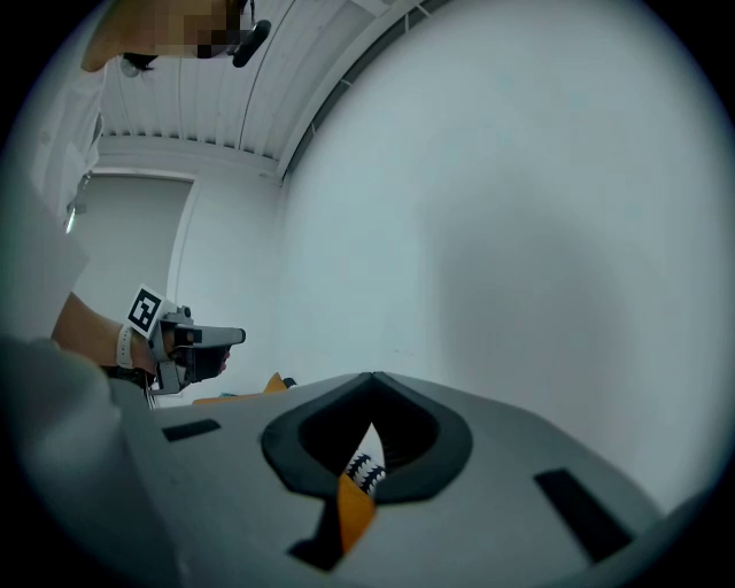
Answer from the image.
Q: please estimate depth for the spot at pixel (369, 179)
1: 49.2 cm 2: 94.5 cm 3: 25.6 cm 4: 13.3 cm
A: 1
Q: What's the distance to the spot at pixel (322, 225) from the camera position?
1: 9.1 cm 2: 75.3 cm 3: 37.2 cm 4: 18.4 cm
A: 2
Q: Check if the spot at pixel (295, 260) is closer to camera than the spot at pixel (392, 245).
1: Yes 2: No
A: 2
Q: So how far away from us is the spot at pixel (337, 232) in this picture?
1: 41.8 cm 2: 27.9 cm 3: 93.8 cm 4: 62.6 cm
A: 4
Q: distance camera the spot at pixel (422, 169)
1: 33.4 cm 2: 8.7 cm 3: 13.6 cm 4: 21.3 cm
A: 1
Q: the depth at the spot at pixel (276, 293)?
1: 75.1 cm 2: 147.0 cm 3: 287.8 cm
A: 2
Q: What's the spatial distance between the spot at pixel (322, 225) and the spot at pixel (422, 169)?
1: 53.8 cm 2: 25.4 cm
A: 1
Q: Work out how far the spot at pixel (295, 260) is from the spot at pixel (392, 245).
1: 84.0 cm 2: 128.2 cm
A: 1
